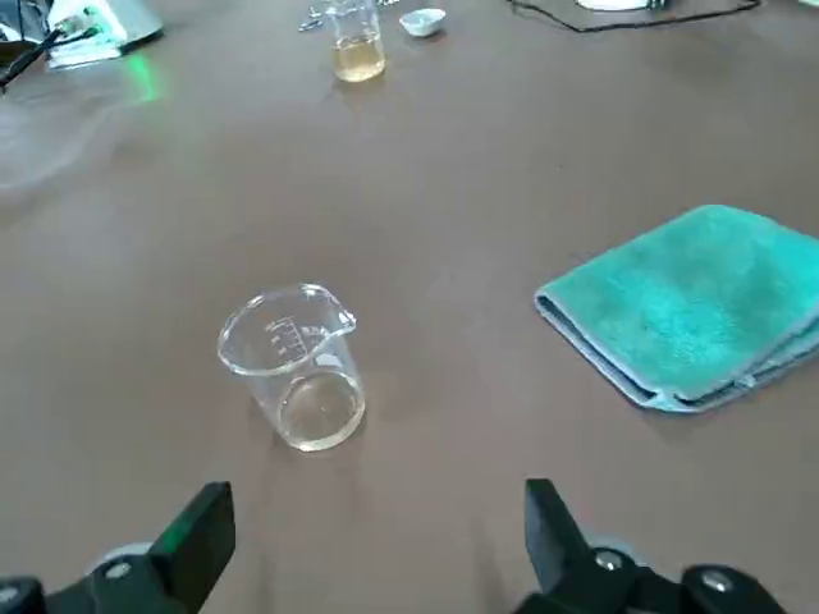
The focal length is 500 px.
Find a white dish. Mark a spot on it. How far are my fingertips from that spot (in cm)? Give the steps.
Where the fingertips would meet: pixel (384, 482), depth ≈ 15.6 cm
White dish: pixel (422, 22), depth ≈ 72.7 cm
Ahead = object depth − fingertip depth = 72.7 − 15.6 = 57.1 cm
Right of the fingertips ≈ 2.6 cm
Down from the fingertips ≈ -47.8 cm
Total distance = √(ahead² + right² + down²) = √(57.1² + 2.6² + (-47.8)²) = 74.5 cm
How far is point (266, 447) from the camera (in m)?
0.273
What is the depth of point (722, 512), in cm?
21.1
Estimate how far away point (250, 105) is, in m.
0.660
